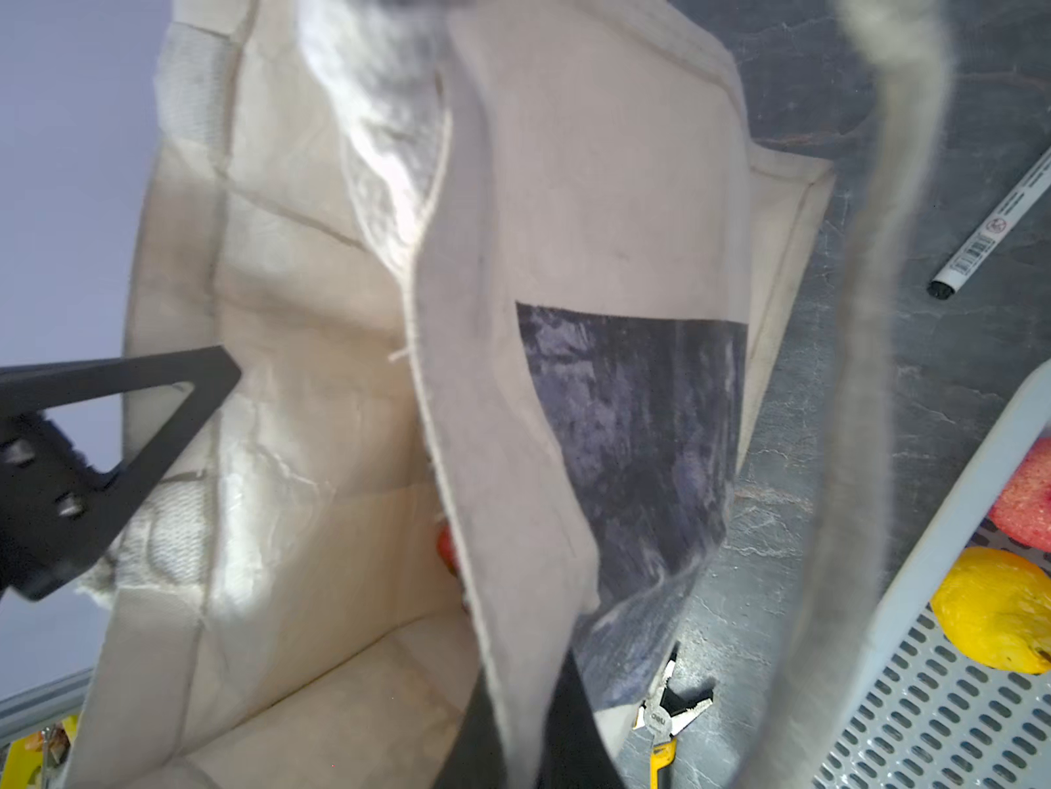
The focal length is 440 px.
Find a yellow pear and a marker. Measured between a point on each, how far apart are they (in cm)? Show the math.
Yellow pear: pixel (1000, 609), depth ≈ 22.1 cm
Marker: pixel (1036, 185), depth ≈ 26.3 cm
Gap across the image ≈ 22.7 cm
Depth gap = 26.3 - 22.1 = 4.2 cm
Distance = √(gap across the image² + depth gap²) = √(22.7² + 4.2²) = 23.1 cm
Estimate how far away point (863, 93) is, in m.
0.315
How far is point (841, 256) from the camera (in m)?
0.313
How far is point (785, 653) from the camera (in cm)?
30.8
